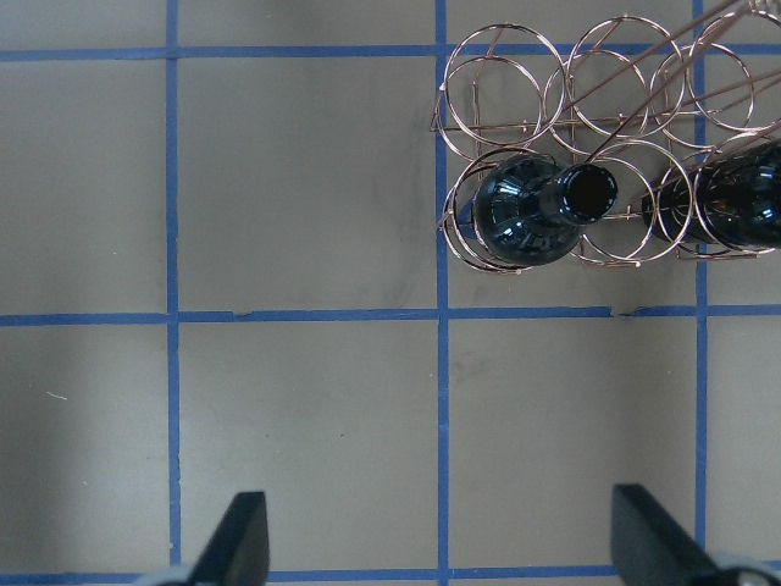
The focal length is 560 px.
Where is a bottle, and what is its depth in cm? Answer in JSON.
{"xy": [535, 204], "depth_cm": 31.4}
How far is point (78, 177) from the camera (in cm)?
50.8
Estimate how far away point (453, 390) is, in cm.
51.6
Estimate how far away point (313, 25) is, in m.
0.508
